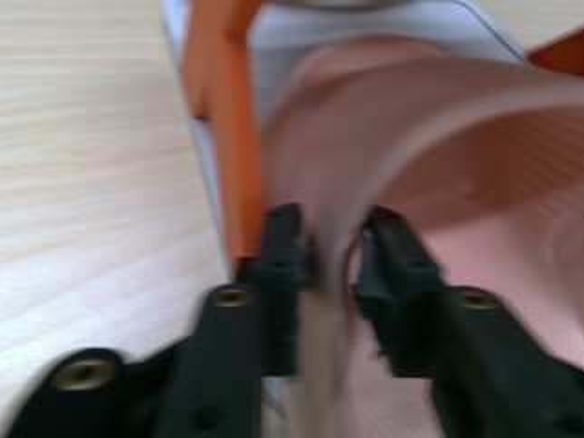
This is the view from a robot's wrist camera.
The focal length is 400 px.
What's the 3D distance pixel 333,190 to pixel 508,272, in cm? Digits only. 10.6
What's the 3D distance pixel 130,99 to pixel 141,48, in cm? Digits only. 4.6
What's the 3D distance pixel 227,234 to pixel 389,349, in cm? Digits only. 7.3
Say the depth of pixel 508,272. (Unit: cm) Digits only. 16.9
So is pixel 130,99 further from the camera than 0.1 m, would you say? yep
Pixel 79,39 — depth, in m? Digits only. 0.227
